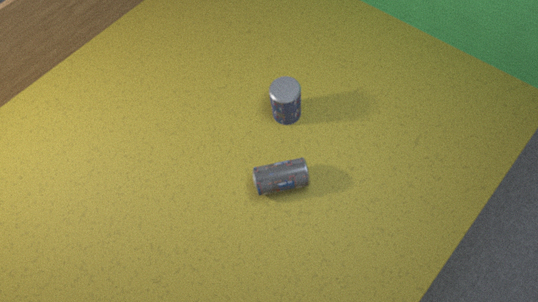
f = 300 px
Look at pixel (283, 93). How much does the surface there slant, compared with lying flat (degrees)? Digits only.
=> 0
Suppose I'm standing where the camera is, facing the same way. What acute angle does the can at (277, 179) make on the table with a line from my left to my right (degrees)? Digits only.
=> 10
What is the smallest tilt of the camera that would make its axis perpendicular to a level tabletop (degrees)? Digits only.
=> 25
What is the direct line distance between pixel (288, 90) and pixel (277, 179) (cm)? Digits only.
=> 20.6
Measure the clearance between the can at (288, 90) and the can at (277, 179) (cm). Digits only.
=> 11.0
